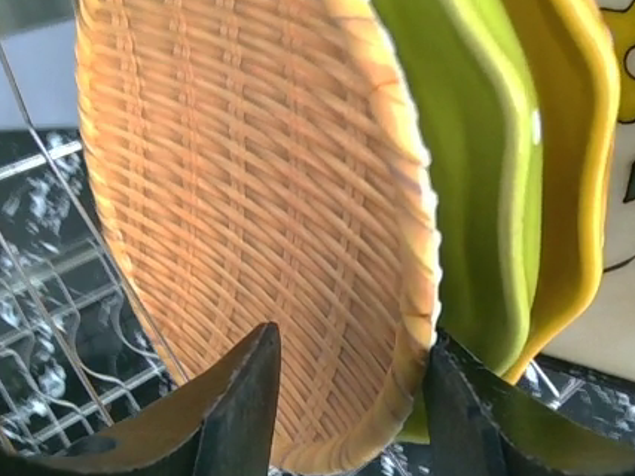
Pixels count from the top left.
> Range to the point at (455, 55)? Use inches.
4.1
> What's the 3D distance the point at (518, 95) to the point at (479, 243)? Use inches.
1.2
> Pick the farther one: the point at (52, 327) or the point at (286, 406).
point at (52, 327)
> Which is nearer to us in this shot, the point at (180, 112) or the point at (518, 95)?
point at (518, 95)
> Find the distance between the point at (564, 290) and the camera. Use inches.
5.4
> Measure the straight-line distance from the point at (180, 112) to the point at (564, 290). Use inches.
5.3
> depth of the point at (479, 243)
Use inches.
4.5
